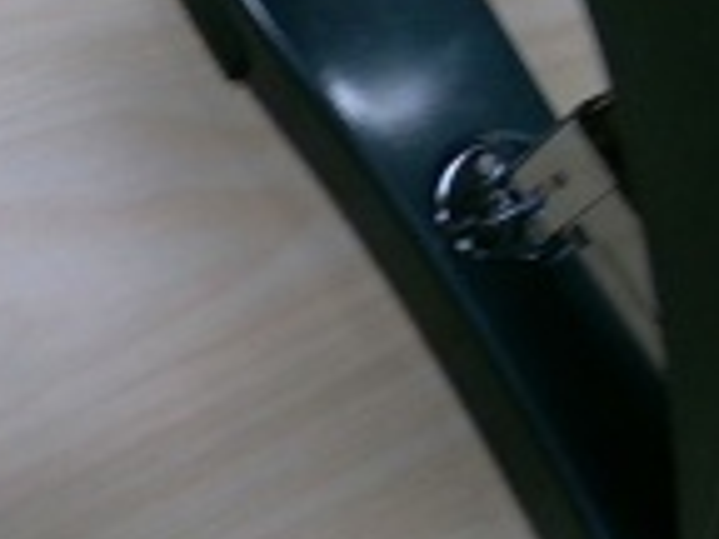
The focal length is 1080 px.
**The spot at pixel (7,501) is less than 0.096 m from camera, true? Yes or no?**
no

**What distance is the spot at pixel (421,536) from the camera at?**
approx. 18.5 cm

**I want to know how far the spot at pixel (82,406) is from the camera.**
approx. 17.1 cm

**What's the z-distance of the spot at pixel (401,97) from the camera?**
approx. 19.5 cm

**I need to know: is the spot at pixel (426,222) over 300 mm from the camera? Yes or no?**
no

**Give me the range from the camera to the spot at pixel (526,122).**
approx. 20.2 cm

